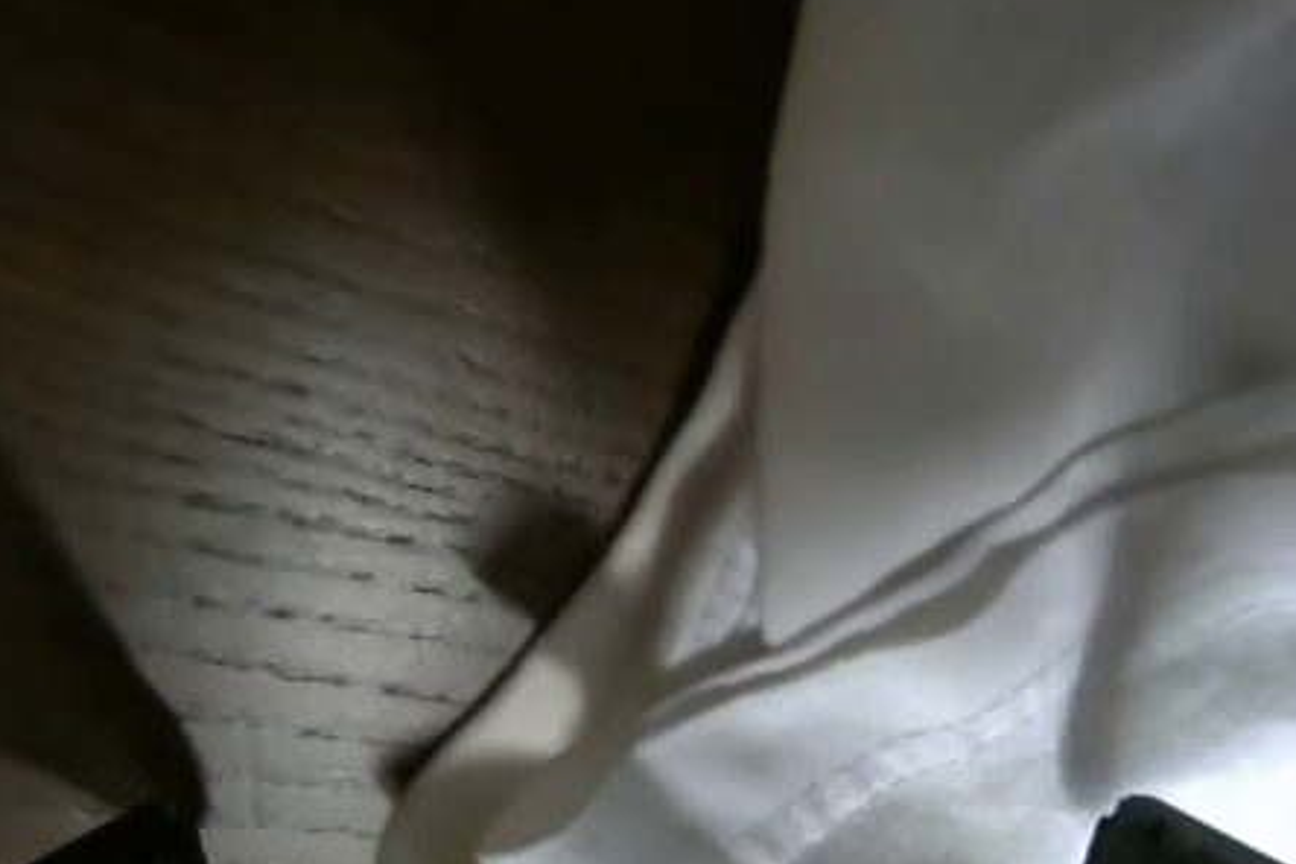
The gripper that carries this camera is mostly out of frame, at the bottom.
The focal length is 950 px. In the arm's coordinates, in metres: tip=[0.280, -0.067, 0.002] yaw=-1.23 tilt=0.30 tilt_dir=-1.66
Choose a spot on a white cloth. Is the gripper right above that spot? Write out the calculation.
White cloth: at (1098, 532)
Where the gripper would land: (638, 850)
Offset right in the image ≈ 0.045 m
Offset up in the image ≈ 0.029 m
Image right, in the arm's axes = (cos(yaw), sin(yaw)) = (cos(-1.23), sin(-1.23)) = (0.334, -0.942)
Image up, in the arm's axes = (-sin(yaw), cos(yaw)) = (0.942, 0.334)
Move = offset right · image right + offset up · image up = 0.045 · (0.334, -0.942) + 0.029 · (0.942, 0.334) = (0.042, -0.033) m
New position = tip + move = (0.280, -0.067) + (0.042, -0.033) = (0.322, -0.100) m
Distance to move = √(0.042² + (-0.033)²) = 0.053 m
Lined up (within 0.02 m)? 0.053 ≥ 0.02, so no
